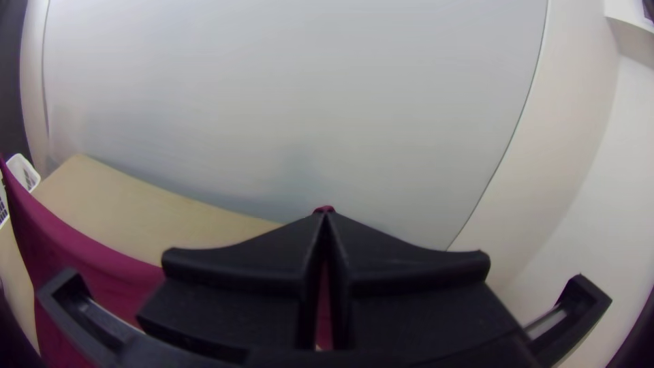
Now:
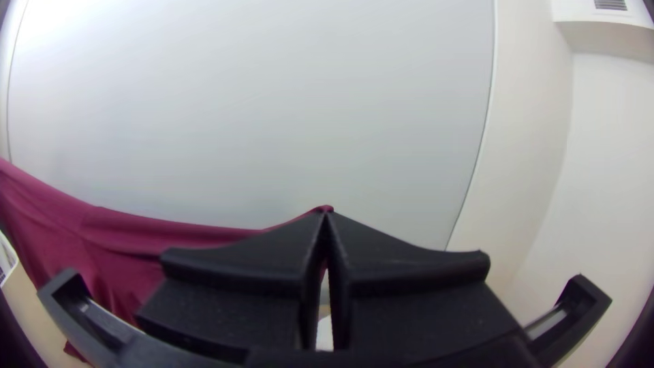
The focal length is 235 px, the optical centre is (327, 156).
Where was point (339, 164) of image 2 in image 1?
[391, 95]
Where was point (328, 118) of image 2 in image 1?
[386, 49]
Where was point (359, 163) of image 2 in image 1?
[410, 98]
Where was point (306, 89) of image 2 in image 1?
[368, 19]
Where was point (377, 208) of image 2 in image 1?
[420, 147]
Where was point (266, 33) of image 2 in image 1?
out of view
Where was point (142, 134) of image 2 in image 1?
[199, 47]
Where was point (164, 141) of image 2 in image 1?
[221, 54]
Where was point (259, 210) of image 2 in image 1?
[307, 129]
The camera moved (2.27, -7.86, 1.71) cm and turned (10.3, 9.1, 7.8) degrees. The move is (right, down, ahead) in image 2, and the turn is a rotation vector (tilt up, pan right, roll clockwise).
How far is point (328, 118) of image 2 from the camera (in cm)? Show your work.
Match in image 1: (386, 49)
Lens distortion: too large to triangulate
Estimated depth ≈ 50.4 cm
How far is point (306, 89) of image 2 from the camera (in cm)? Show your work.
Match in image 1: (368, 19)
Lens distortion: too large to triangulate
Estimated depth ≈ 47.5 cm
